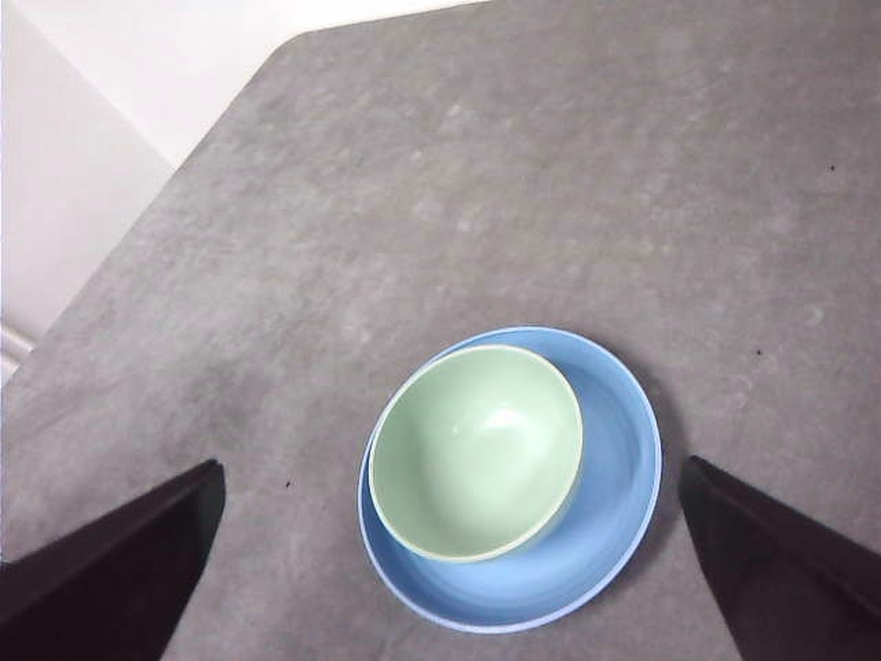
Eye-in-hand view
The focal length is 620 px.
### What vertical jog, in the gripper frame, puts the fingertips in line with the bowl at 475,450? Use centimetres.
down by 16.1 centimetres

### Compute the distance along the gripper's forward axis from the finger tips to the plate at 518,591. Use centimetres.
17.6 centimetres

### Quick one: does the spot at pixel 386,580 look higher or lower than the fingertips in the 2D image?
lower

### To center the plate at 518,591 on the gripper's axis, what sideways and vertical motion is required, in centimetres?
right by 3.8 centimetres / down by 19.9 centimetres

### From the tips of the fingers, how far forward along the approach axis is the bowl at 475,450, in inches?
10.3 inches

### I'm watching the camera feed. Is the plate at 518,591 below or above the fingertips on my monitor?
below

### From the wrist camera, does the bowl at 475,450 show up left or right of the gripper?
right

